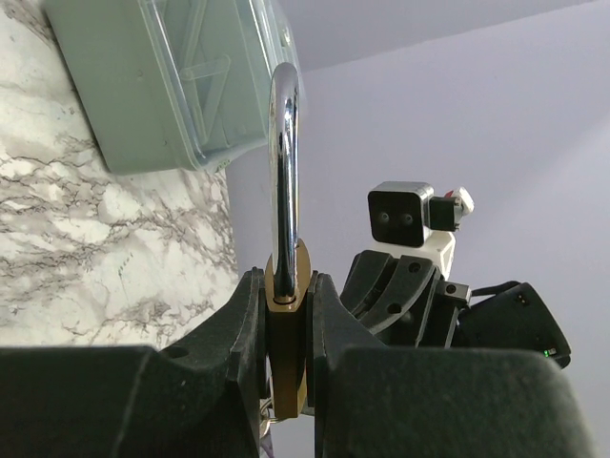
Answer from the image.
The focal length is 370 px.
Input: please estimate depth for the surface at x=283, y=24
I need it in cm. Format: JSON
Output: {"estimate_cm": 55.8}
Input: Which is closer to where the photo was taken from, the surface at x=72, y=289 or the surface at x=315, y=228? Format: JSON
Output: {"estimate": "surface at x=72, y=289"}
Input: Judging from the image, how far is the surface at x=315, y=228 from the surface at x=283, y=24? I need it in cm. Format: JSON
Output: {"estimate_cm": 40.7}
